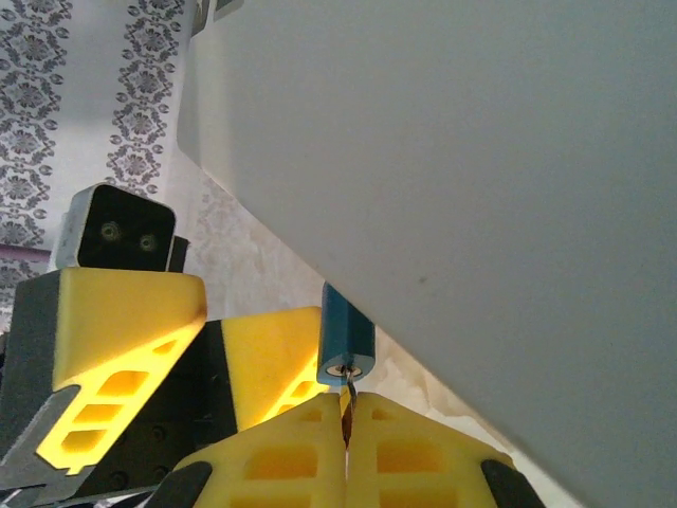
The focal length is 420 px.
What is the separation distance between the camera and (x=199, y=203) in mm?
520

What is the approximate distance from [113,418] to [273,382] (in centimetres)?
6.0

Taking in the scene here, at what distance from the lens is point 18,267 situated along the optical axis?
553 mm

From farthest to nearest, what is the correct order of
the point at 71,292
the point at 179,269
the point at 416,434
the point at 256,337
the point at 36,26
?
1. the point at 36,26
2. the point at 179,269
3. the point at 256,337
4. the point at 71,292
5. the point at 416,434

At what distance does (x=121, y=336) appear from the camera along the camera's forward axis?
0.340ft

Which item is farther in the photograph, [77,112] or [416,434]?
[77,112]

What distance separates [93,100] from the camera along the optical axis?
1.863 ft

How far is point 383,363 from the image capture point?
17.7 cm

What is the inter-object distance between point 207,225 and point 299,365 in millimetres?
351

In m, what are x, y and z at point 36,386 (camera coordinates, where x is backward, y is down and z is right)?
(-0.102, 0.032, -0.075)

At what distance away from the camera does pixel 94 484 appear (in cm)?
13.6

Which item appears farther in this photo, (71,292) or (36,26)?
(36,26)

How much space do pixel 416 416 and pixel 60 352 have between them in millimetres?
85

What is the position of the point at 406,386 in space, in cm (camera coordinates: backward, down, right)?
(-16.3, 5.0, 2.7)

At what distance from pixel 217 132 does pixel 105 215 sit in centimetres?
9.9

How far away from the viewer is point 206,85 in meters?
0.137

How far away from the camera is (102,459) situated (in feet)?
0.463
